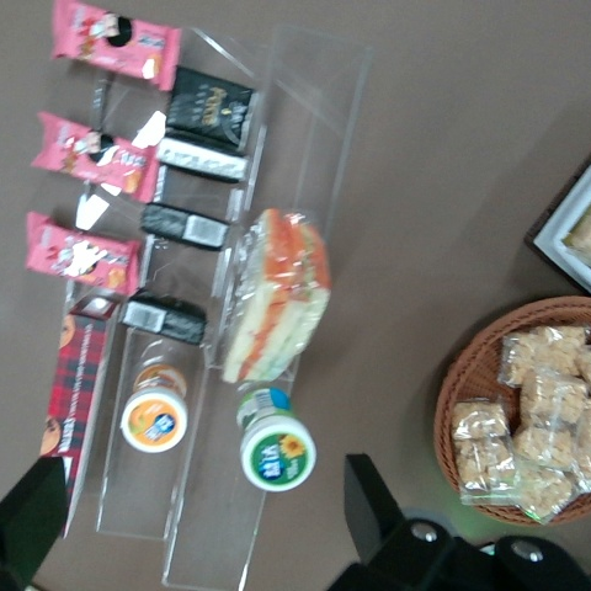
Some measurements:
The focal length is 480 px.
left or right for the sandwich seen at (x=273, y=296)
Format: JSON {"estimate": "right"}
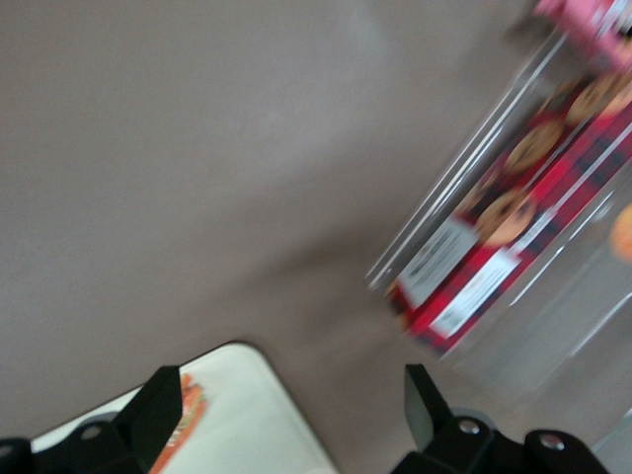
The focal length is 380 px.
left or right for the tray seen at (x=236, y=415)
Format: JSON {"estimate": "left"}
